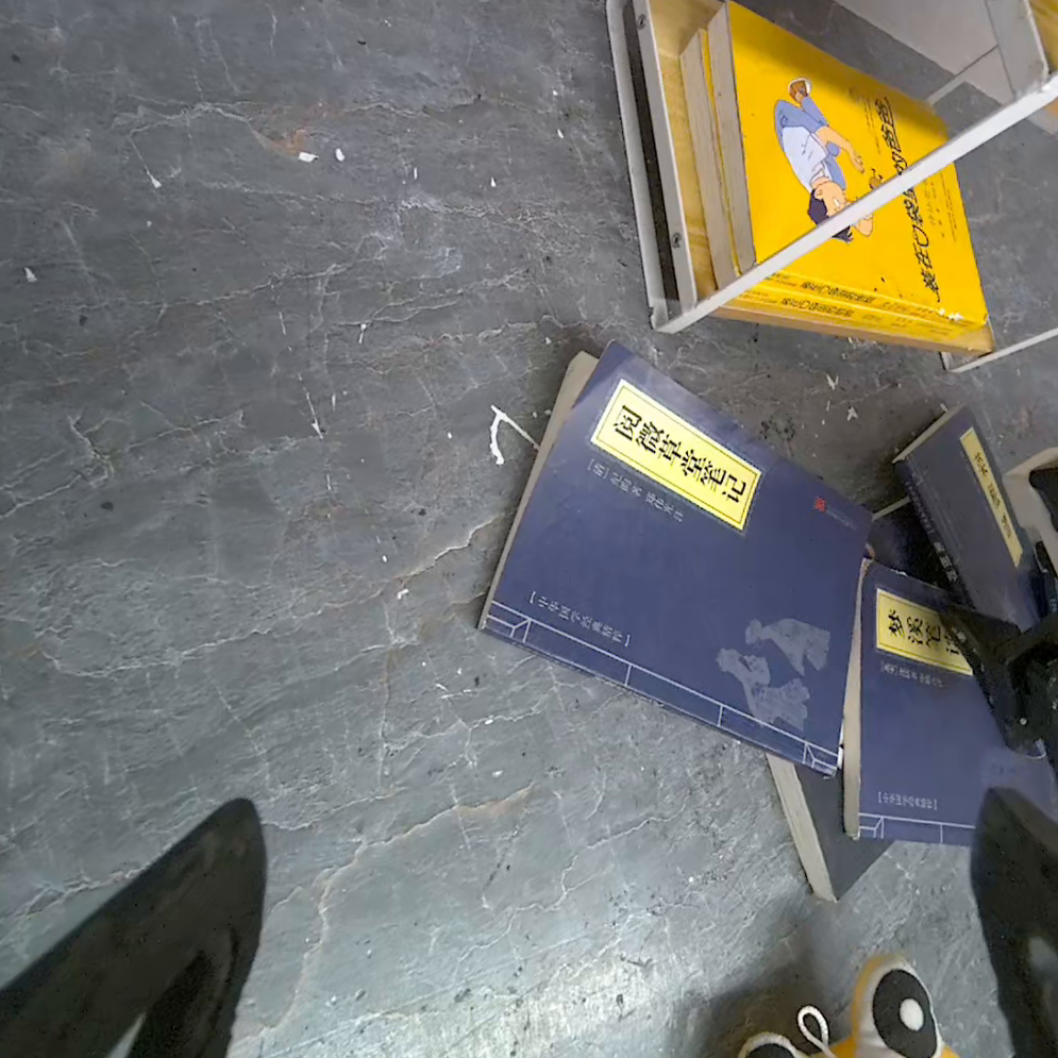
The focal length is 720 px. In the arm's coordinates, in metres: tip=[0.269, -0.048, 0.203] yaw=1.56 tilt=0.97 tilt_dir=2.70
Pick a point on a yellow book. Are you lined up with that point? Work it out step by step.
Yellow book: at (819, 134)
Spot straight below the gripper: (320, 786)
Error right in the image: about 0.214 m
Error up in the image: about 0.318 m
Image right, in the arm's axes = (cos(yaw), sin(yaw)) = (cos(1.56), sin(1.56)) = (0.011, 1.000)
Image up, in the arm's axes = (-sin(yaw), cos(yaw)) = (-1.000, 0.011)
Move = error right * image right + error up * image up = 0.214 * (0.011, 1.000) + 0.318 * (-1.000, 0.011) = (-0.316, 0.217) m
Goal = tip + move = (0.269, -0.048) + (-0.316, 0.217) = (-0.047, 0.169) m
Length of the move = sqrt((-0.316)^2 + 0.217^2) = 0.383 m
Lined up (within 0.02 m)? 0.383 >= 0.02, so no
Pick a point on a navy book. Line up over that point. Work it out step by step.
Navy book: at (676, 572)
Spot straight below the gripper: (320, 786)
Error right in the image: about 0.141 m
Error up in the image: about 0.082 m
Image right, in the arm's axes = (cos(yaw), sin(yaw)) = (cos(1.56), sin(1.56)) = (0.011, 1.000)
Image up, in the arm's axes = (-sin(yaw), cos(yaw)) = (-1.000, 0.011)
Move = error right * image right + error up * image up = 0.141 * (0.011, 1.000) + 0.082 * (-1.000, 0.011) = (-0.080, 0.142) m
Goal = tip + move = (0.269, -0.048) + (-0.080, 0.142) = (0.189, 0.094) m
Length of the move = sqrt((-0.080)^2 + 0.142^2) = 0.163 m
Lined up before moving (within 0.02 m)? 0.163 >= 0.02, so no
